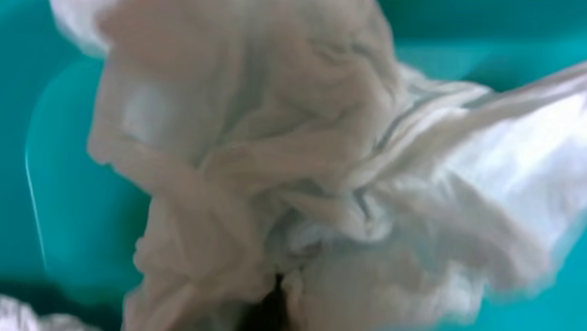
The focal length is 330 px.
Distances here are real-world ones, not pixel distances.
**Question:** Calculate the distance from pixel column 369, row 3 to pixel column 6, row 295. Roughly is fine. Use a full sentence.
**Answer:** The actual distance between pixel column 369, row 3 and pixel column 6, row 295 is close to 13 centimetres.

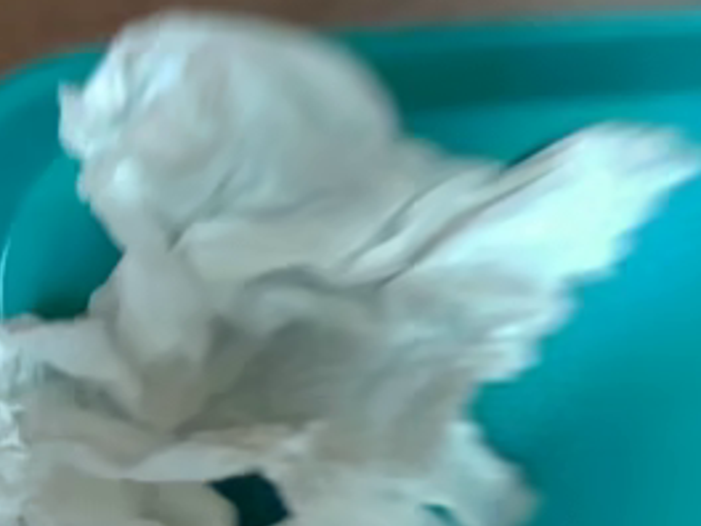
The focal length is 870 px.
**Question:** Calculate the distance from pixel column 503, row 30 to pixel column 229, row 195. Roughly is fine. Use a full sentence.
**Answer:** The actual distance between pixel column 503, row 30 and pixel column 229, row 195 is close to 6 centimetres.

